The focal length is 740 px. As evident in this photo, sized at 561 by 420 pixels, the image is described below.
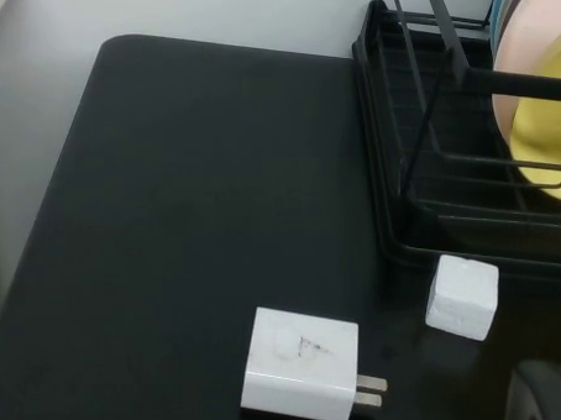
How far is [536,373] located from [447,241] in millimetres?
368

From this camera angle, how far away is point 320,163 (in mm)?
553

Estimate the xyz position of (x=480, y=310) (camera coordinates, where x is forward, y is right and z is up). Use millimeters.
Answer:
(419, 112, -57)

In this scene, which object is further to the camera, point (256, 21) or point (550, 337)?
point (256, 21)

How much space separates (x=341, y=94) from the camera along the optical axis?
0.640 metres

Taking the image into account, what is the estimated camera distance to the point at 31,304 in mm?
407

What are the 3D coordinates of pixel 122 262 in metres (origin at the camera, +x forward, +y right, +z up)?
(0.442, -0.093, -0.031)

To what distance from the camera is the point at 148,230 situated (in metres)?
0.468

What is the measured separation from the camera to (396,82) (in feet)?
2.090

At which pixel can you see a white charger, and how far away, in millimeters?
(300,363), 357 millimeters

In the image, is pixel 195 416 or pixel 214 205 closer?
pixel 195 416

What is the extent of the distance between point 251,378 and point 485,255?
0.188 metres

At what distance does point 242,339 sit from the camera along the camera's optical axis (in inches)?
15.98

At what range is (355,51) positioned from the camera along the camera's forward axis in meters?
0.695

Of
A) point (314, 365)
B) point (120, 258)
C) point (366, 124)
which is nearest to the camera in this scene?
point (314, 365)

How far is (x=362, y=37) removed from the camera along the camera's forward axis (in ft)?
2.226

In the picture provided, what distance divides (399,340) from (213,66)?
12.95 inches

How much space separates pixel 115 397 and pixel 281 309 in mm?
109
